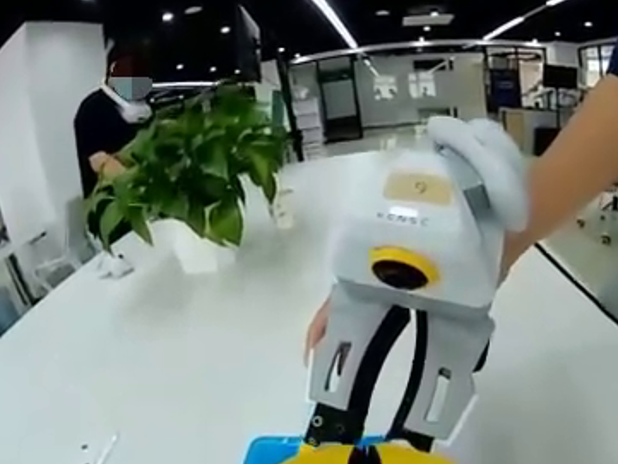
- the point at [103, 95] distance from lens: 1194mm
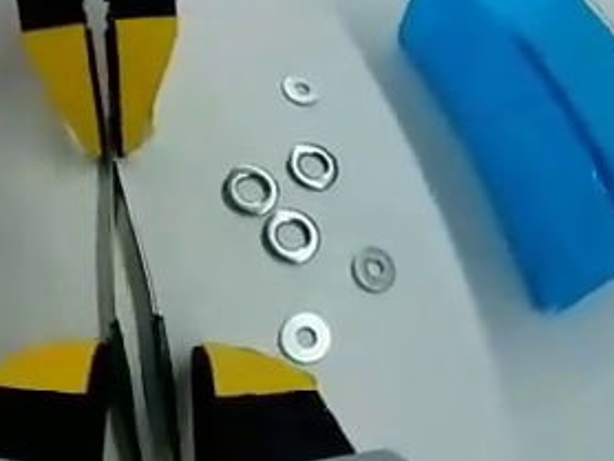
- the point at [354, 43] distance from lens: 216mm
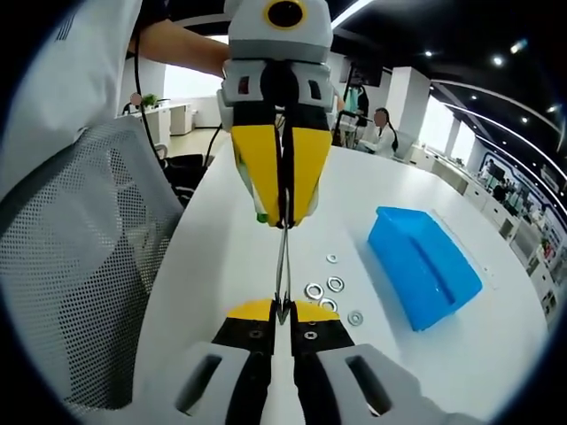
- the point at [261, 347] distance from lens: 60mm
